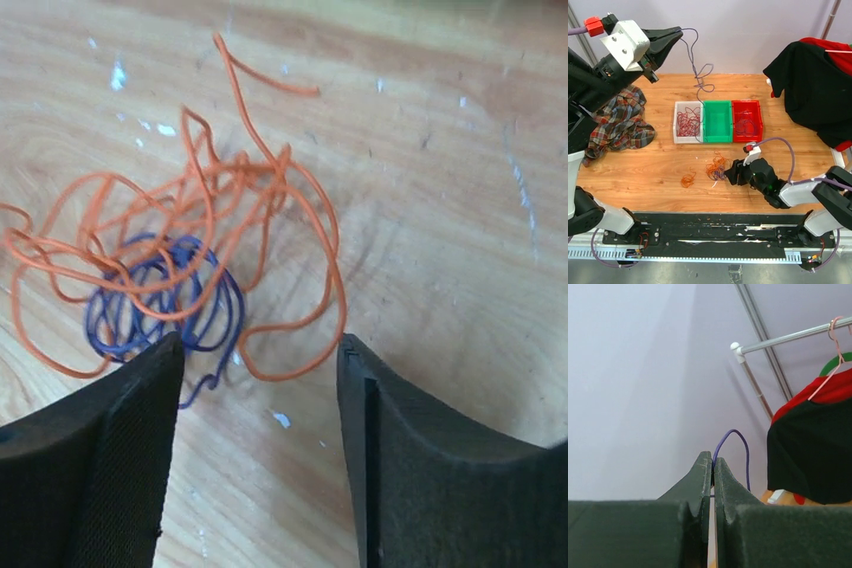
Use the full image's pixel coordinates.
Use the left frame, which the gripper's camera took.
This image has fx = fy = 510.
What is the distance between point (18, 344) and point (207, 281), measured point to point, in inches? around 3.7 in
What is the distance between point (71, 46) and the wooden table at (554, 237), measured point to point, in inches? around 9.0 in
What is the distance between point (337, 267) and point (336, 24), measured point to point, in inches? around 3.7 in
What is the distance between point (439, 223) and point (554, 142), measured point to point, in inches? around 1.6 in
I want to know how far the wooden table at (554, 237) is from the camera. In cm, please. around 14.9 cm
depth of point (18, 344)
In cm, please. around 21.6 cm
